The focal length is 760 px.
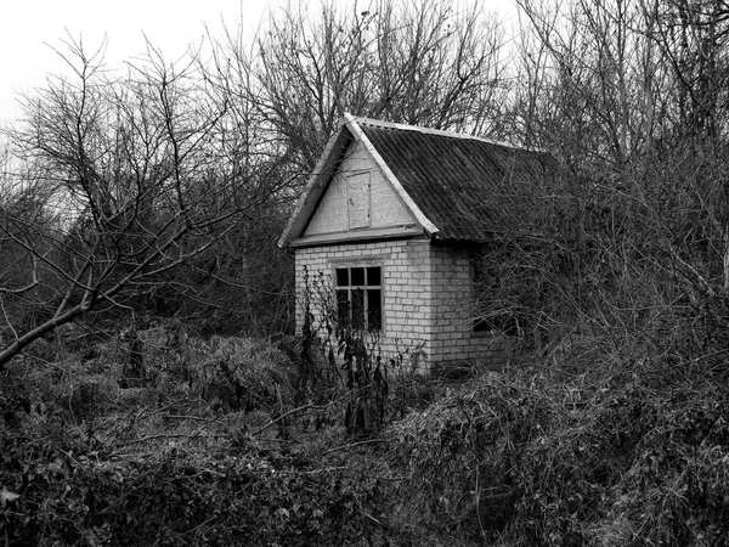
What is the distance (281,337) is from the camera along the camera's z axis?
13.7 metres

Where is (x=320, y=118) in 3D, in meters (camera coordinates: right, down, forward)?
(-1.21, -4.22, 20.69)

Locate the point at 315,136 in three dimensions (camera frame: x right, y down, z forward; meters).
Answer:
(-1.28, -3.55, 19.75)

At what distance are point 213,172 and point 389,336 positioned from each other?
7.00m

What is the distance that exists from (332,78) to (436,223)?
11.2 m

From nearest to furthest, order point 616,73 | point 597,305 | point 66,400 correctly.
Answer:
1. point 597,305
2. point 66,400
3. point 616,73

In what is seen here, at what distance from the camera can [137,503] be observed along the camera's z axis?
4.14m

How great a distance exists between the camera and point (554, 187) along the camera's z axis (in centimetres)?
889

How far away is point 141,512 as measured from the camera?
4133 millimetres

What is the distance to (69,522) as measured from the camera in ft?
12.8

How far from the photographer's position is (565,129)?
1019 centimetres

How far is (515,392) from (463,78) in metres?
18.7

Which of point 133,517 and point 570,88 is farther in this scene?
point 570,88

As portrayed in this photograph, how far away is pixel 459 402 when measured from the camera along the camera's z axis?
507 centimetres

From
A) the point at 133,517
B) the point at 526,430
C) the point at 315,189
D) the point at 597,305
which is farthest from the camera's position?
the point at 315,189

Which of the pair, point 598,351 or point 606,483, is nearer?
point 606,483

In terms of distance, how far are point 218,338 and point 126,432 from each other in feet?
21.5

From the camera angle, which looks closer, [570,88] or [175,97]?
[175,97]

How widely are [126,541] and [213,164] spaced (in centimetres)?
247

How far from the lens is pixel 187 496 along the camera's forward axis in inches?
166

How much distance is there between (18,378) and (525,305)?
573 centimetres

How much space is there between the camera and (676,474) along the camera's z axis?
4.25 m

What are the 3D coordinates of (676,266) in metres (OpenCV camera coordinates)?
(2.39, -0.05, 5.82)
